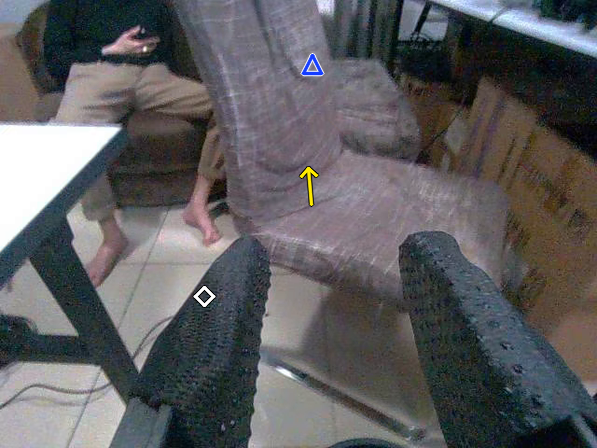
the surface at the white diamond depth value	73 mm.
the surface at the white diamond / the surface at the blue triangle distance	768 mm.
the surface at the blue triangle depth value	765 mm.
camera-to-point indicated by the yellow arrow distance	775 mm.
